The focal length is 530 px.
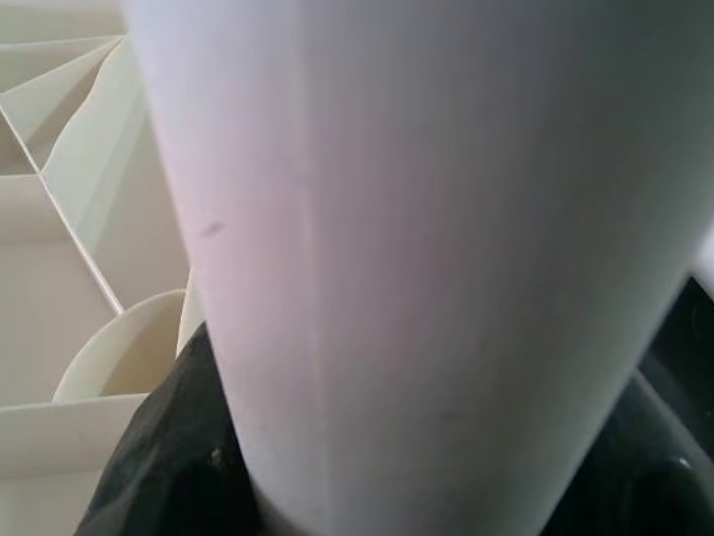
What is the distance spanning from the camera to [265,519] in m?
0.063

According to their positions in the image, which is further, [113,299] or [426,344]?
[113,299]

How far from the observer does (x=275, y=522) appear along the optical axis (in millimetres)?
62

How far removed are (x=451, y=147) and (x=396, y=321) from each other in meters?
0.019

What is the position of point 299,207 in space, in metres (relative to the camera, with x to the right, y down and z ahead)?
(-0.006, -0.006, 0.050)

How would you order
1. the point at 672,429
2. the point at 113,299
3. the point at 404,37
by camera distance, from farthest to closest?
the point at 113,299, the point at 672,429, the point at 404,37

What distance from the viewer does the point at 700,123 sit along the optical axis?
0.048 m

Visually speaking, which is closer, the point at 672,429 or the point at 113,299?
the point at 672,429

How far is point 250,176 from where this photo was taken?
0.050 metres

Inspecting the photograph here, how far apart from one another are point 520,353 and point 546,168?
0.068 ft

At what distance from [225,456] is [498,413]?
3.1cm

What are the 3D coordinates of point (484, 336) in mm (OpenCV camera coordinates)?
(13, 7, 56)

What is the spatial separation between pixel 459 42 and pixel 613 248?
26 mm

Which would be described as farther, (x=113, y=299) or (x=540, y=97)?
(x=113, y=299)

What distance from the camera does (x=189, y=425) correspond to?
0.060 metres

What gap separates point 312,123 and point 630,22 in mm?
27

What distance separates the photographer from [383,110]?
45mm

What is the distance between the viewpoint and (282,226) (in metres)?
0.052

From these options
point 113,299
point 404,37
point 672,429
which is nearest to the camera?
point 404,37

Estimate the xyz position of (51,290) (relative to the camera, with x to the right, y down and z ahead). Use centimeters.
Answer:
(-11.9, 0.9, 20.0)

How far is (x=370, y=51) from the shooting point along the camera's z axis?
43mm

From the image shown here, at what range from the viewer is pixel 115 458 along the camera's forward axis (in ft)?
0.199
